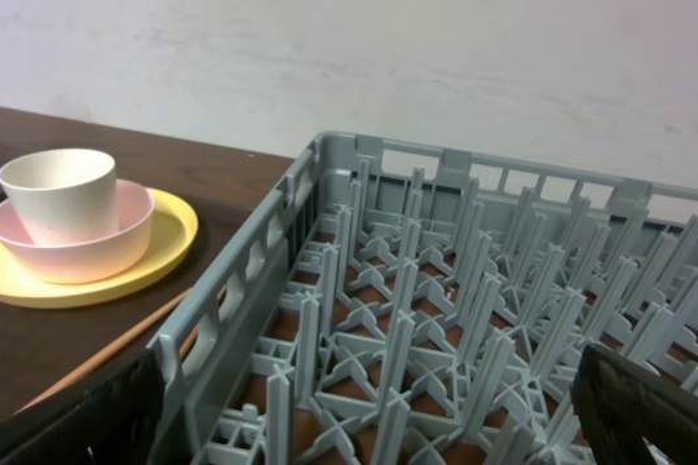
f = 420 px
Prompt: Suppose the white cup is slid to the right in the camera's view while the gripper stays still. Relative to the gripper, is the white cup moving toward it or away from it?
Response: toward it

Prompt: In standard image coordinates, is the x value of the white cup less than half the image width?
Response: yes

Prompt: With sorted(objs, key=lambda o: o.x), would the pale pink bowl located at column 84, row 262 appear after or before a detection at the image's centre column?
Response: before

